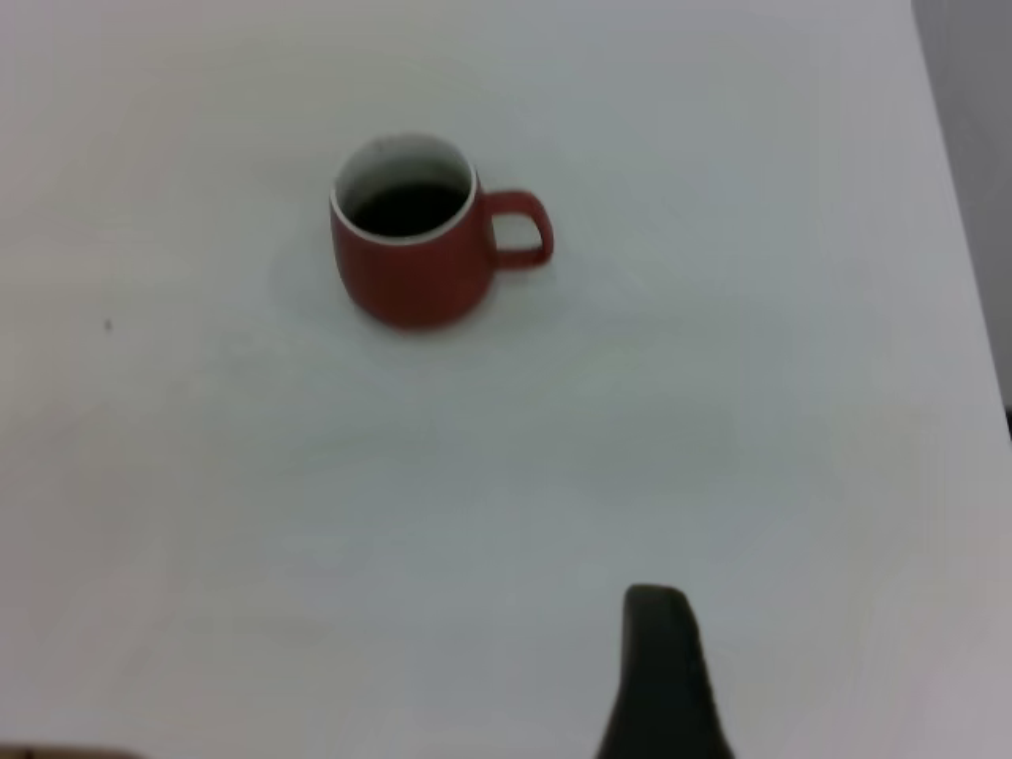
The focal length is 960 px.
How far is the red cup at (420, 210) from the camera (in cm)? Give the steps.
Real span ≈ 11.1 cm
Edges: (376, 140), (478, 302)
Span in the image = sqrt((478 - 376)^2 + (302 - 140)^2) = 191 px
Depth = focal length * real span / span in the image = 960 * 11.1 / 191 = 55.8 cm
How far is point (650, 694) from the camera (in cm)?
9.6
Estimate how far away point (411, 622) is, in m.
0.502
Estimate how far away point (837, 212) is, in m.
0.629
